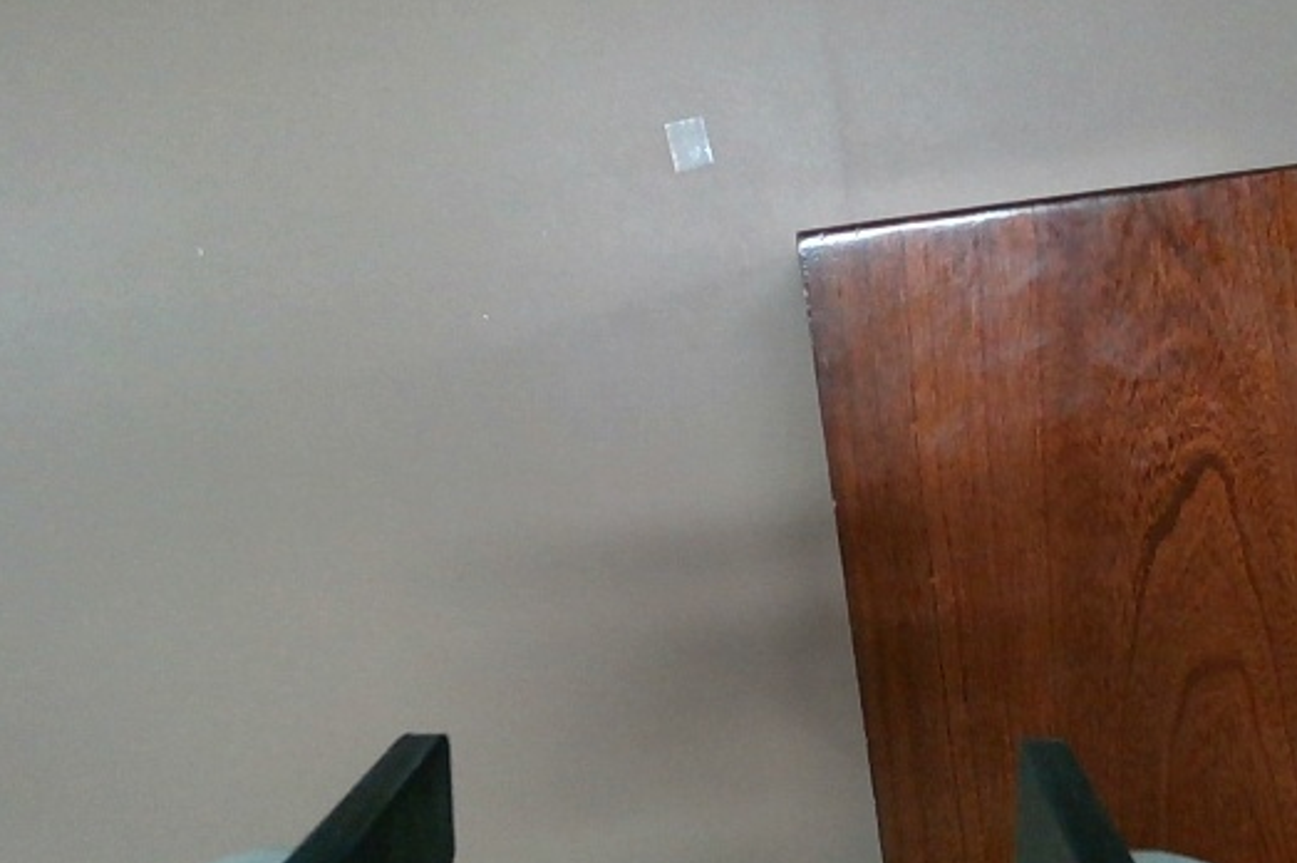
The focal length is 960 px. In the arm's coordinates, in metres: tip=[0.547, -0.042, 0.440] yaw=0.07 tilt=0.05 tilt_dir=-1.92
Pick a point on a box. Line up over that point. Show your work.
Box: pixel (1149, 539)
Where the gripper would land: (794, 404)
Error right in the image ~ 0.152 m
Error up in the image ~ -0.031 m
Image right, in the arm's axes = (cos(yaw), sin(yaw)) = (cos(0.07), sin(0.07)) = (0.998, 0.070)
Image up, in the arm's axes = (-sin(yaw), cos(yaw)) = (-0.070, 0.998)
Move = error right * image right + error up * image up = 0.152 * (0.998, 0.070) + (-0.031) * (-0.070, 0.998) = (0.154, -0.020) m
Goal = tip + move = (0.547, -0.042) + (0.154, -0.020) = (0.701, -0.062) m
Length of the move = sqrt(0.154**2 + (-0.020)**2) = 0.155 m
Lined up to begin with (within 0.02 m)? 0.155 >= 0.02, so no
